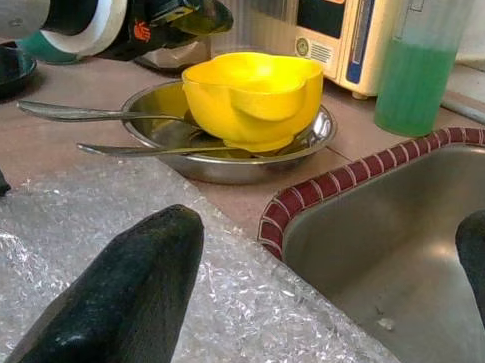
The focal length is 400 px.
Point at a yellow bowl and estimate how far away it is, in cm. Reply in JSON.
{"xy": [252, 95], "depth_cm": 24.8}
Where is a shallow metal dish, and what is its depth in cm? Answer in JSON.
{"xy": [305, 138], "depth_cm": 32.6}
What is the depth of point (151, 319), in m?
0.069
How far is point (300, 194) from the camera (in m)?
0.288
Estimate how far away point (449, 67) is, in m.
0.359
